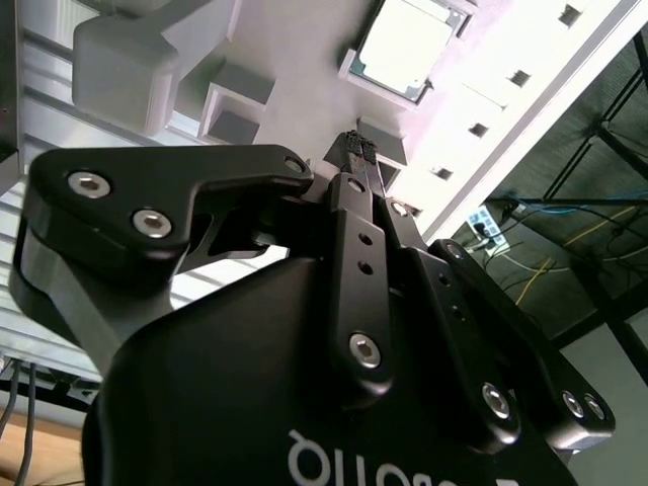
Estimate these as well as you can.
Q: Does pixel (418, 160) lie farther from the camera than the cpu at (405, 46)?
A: yes
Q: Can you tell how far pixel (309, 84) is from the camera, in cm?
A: 25.8 cm
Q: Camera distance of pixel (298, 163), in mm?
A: 122 mm
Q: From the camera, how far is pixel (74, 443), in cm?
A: 89.9 cm
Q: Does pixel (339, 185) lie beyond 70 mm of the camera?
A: yes
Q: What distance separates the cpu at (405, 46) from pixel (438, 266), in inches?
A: 6.6 in
